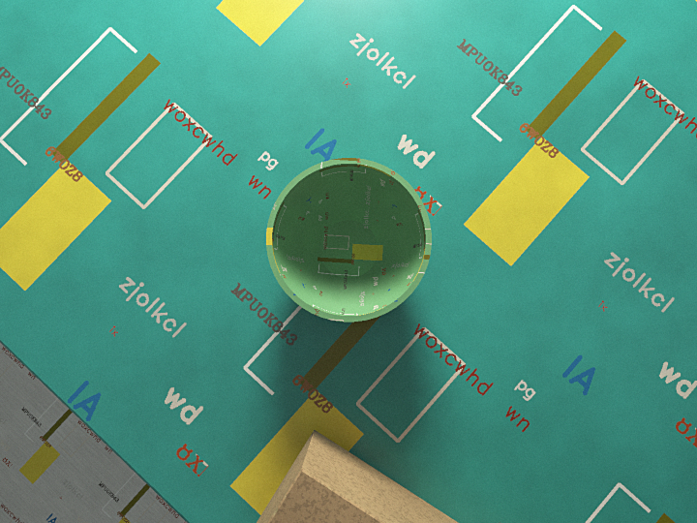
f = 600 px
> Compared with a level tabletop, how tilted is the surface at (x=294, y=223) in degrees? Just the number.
58
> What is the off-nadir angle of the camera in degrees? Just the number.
6
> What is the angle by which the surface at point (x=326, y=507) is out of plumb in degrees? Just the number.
90
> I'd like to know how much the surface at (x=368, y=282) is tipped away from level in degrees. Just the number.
43
